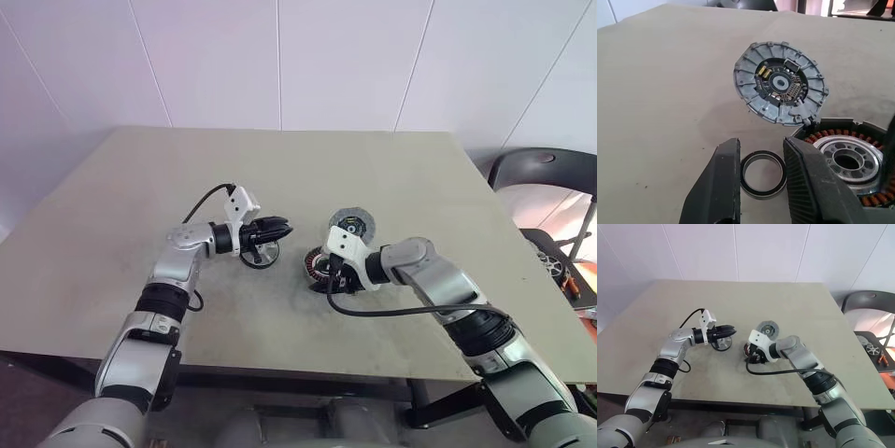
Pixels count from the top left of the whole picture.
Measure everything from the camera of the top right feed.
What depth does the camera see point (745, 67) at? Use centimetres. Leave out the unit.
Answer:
18.4
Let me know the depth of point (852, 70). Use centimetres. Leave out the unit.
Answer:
34.3
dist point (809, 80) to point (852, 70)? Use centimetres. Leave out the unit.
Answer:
18.1
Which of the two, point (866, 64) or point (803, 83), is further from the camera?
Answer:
point (866, 64)
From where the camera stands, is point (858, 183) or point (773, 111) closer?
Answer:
point (858, 183)
